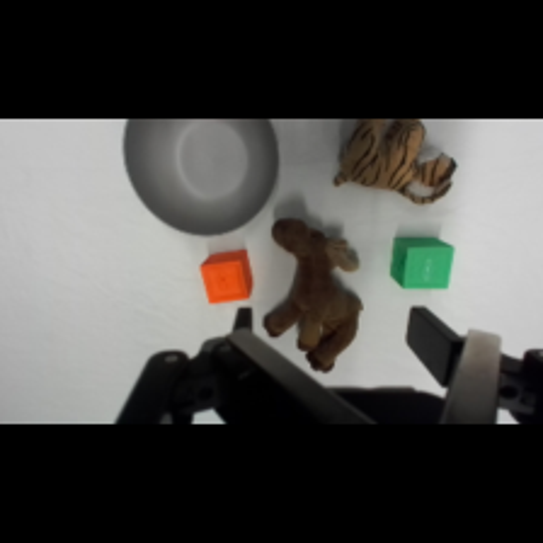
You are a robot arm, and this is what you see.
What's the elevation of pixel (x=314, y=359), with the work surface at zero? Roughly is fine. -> 4 centimetres
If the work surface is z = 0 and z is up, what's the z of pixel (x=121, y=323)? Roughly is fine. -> 0 centimetres
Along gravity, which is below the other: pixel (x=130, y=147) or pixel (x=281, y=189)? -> Pixel (x=281, y=189)
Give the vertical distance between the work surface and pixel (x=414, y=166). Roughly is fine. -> 5 centimetres
